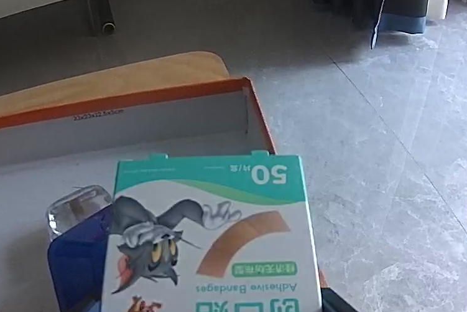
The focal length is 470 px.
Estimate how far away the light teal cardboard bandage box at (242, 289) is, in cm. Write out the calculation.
True size ≈ 6.3 cm
Edge pixels: (101, 288), (320, 291)
Size in pixels = √((320 - 101)² + (291 - 288)²) = 219 px
Depth = focal length × true size / size in pixels = 470 × 6.3 / 219 = 13.5 cm
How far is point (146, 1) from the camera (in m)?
1.490
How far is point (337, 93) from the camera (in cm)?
105.5
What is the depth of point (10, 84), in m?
1.222
